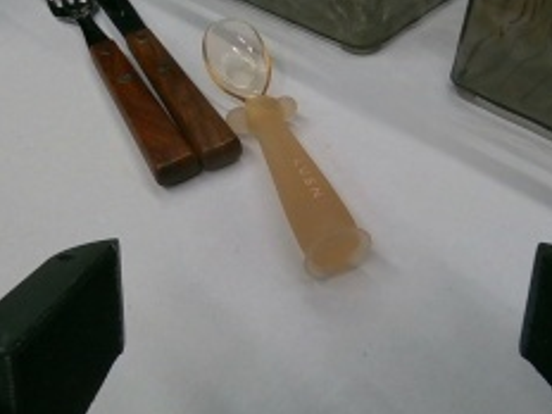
what's the real distance point x=246, y=108 to point x=184, y=113
[A] 2.4 inches
[B] 1.5 inches
[C] 0.9 inches

[C]

Could you estimate how far point x=79, y=339 is from the camera?
[A] 2.9 inches
[B] 13.4 inches
[C] 28.6 inches
[D] 6.3 inches

[A]

distance camera point x=184, y=113
[A] 7.8 inches
[B] 4.6 inches

[A]

How far does point x=243, y=258 lie from the point of view of this shot?
[A] 2.4 inches
[B] 3.9 inches
[C] 6.4 inches
[D] 10.5 inches

[C]

Camera-to-point x=246, y=108 range?
[A] 31.5 inches
[B] 15.7 inches
[C] 7.9 inches

[C]

Can you see whether point x=184, y=365 or point x=279, y=44 is farther from the camera?
[A] point x=184, y=365
[B] point x=279, y=44

[B]

camera to point x=381, y=405 distance pls
[A] 18.9 inches
[B] 7.9 inches
[C] 12.2 inches
[D] 5.1 inches

[D]

Measure how far point x=79, y=339 and point x=243, y=258 are from each other.
[A] 3.6 inches
[B] 2.1 inches

[A]

